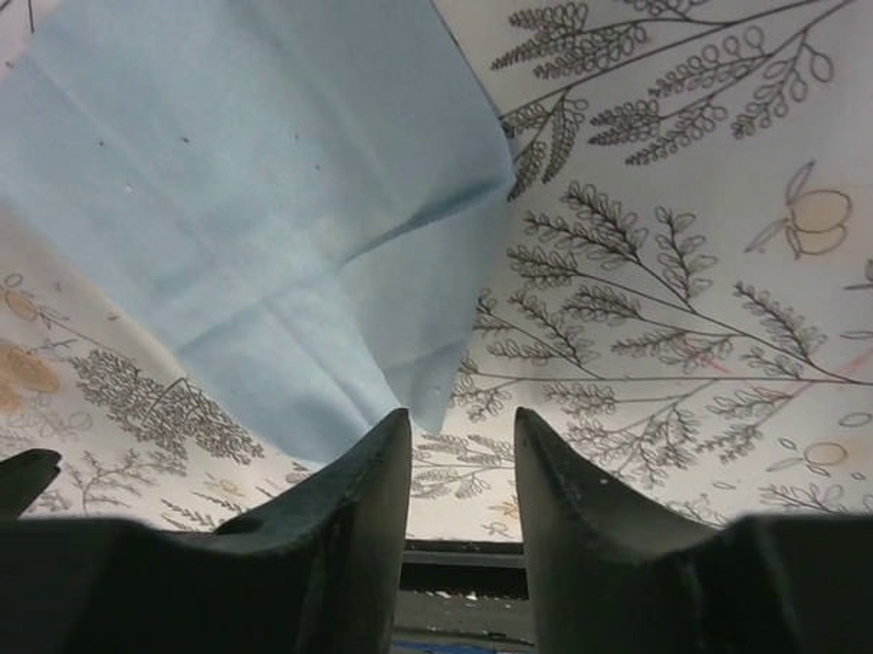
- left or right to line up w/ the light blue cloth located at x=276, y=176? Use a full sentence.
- For alignment with the light blue cloth located at x=276, y=176, the direction of travel is left.
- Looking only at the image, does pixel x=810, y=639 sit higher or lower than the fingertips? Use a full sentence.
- Pixel x=810, y=639 is lower in the image.
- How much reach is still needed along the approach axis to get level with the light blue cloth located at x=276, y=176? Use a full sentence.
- The forward offset of the light blue cloth located at x=276, y=176 from the gripper's fingertips along the tool axis is 0.031 m.
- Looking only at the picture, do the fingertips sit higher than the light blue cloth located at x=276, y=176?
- No.
